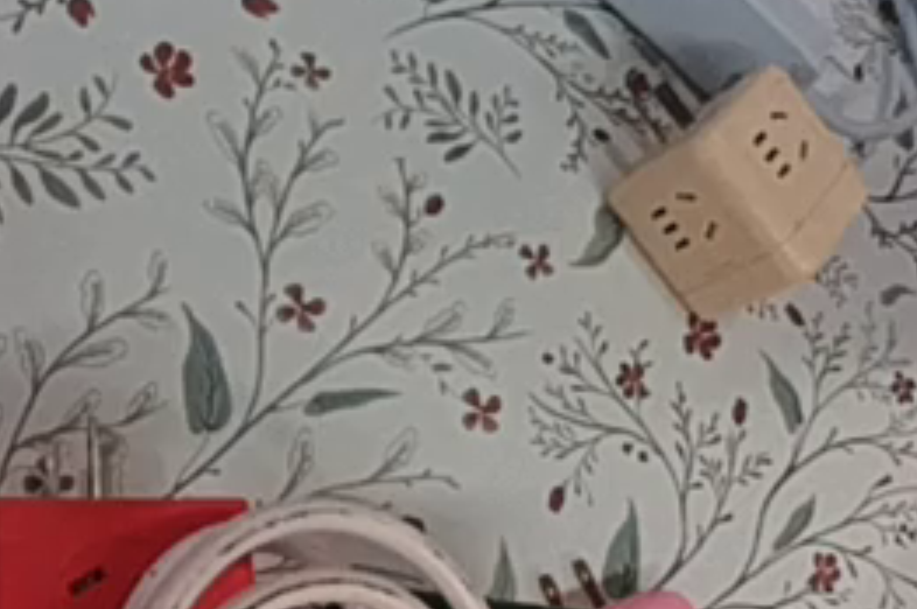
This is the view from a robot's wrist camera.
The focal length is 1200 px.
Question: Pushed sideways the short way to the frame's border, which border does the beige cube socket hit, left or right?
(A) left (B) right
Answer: B

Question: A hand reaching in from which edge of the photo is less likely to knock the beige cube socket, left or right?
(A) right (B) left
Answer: B

